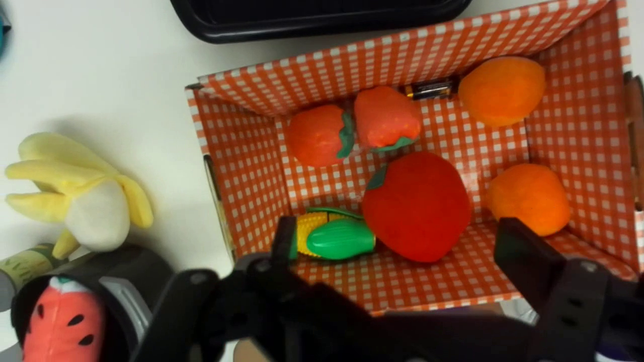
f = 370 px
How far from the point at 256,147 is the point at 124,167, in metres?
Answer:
about 0.153 metres
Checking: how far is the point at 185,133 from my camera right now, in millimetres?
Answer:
about 345 millimetres
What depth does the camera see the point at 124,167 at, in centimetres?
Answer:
about 35.7 centimetres
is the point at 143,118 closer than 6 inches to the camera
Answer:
no
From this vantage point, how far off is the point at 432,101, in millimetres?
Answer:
about 314 millimetres
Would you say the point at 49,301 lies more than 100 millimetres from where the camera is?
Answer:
yes
